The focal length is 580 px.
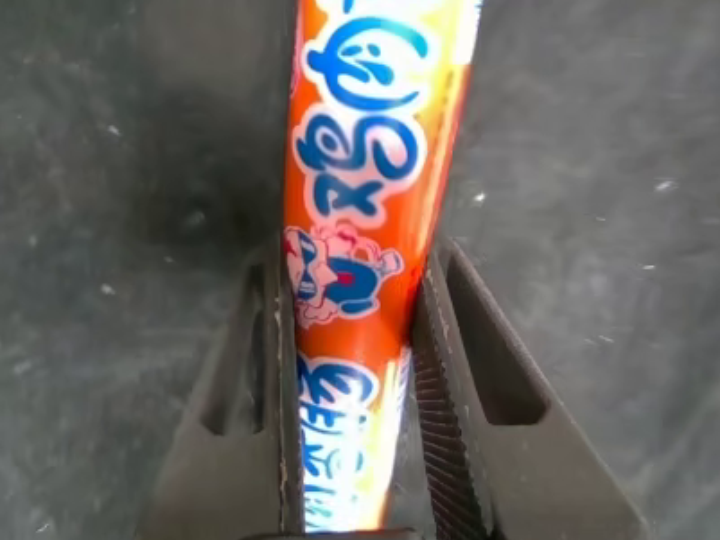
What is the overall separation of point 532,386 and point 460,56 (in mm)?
47

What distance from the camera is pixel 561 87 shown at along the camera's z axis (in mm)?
164

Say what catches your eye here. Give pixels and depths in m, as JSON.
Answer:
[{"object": "glossy orange tube-shaped sausage", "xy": [376, 183], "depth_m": 0.085}]

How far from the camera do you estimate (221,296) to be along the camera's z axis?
4.74 inches

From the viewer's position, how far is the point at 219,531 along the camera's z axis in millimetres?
66

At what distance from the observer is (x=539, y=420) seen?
0.08 m

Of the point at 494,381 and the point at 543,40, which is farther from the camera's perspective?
the point at 543,40

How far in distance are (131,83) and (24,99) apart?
0.060 feet

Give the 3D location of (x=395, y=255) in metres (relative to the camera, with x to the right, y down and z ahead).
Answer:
(0.005, -0.002, 0.092)

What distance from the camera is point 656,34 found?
0.596 ft

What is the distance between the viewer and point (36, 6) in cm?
8.8

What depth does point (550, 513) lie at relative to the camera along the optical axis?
0.07 m

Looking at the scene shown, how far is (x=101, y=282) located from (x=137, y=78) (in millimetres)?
38

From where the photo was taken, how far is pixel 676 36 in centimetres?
18.7

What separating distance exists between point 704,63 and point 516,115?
0.287 ft

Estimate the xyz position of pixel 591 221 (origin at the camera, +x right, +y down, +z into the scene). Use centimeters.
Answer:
(7.1, -1.5, 18.9)

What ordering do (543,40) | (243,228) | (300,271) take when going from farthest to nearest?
(543,40)
(243,228)
(300,271)
